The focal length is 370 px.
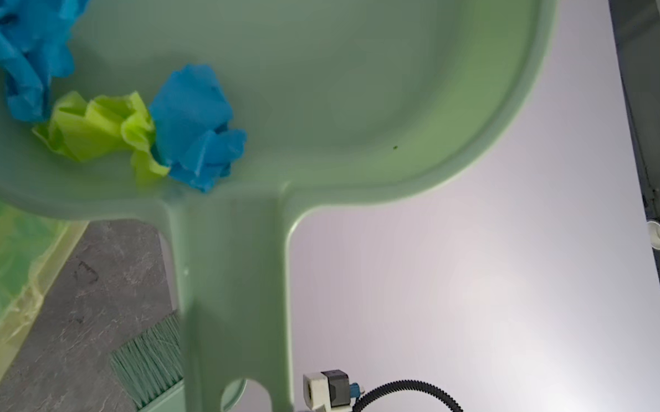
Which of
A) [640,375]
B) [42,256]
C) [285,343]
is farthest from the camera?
[640,375]

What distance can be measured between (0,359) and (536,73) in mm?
153

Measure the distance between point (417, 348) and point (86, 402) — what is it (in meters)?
0.600

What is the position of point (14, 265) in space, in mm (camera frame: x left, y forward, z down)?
(101, 107, 18)

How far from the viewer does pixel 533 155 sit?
31.29 inches

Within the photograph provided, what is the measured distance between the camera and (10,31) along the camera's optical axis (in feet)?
0.282

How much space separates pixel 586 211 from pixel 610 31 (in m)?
0.322

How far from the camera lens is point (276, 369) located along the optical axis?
0.281ft

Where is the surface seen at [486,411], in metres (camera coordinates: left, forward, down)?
(-0.307, 0.775, 0.386)

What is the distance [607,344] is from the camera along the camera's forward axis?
2.550 ft

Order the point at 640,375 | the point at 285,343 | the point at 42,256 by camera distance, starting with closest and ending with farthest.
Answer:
the point at 285,343, the point at 42,256, the point at 640,375

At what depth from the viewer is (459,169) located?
3.38 inches

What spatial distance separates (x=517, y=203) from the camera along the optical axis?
79.2 cm

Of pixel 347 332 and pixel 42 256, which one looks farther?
pixel 347 332

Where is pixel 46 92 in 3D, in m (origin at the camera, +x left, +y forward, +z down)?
(0.076, 0.092, -0.028)

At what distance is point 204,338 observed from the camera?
8.6 cm

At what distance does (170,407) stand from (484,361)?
63.8 centimetres

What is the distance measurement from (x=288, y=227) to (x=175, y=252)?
0.026 metres

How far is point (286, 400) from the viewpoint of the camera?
8.5cm

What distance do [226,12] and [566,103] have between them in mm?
851

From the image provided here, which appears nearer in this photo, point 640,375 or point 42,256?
point 42,256

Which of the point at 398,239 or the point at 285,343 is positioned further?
the point at 398,239

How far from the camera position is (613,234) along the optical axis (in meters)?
0.788
